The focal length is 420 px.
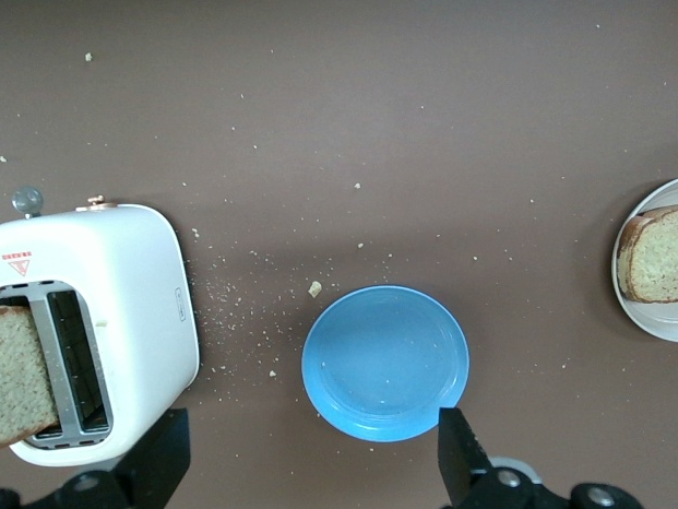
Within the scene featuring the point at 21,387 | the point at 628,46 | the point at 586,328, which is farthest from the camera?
the point at 586,328

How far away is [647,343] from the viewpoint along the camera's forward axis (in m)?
0.517

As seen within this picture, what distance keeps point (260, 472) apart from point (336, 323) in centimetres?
23.4

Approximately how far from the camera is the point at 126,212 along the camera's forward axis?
0.434m

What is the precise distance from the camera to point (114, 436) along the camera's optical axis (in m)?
0.370

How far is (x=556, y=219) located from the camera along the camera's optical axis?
49.2cm

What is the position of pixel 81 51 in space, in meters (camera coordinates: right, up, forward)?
(-0.285, 0.224, 0.468)

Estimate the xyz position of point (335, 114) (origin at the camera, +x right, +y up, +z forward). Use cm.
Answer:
(-0.4, 15.8, 47.6)

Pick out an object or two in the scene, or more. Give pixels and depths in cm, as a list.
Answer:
- white toaster (130, 274): 37.8 cm

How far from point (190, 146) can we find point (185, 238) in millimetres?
107

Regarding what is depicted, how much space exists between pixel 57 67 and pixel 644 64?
2.138ft

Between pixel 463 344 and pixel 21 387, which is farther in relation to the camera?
pixel 463 344

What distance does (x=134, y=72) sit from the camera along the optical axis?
0.471 m

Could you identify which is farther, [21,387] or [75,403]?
[75,403]

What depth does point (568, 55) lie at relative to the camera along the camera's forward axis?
1.515 ft

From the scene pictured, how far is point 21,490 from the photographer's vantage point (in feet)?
1.852

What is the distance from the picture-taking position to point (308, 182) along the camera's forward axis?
0.490m

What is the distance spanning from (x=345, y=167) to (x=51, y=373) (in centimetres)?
34.8
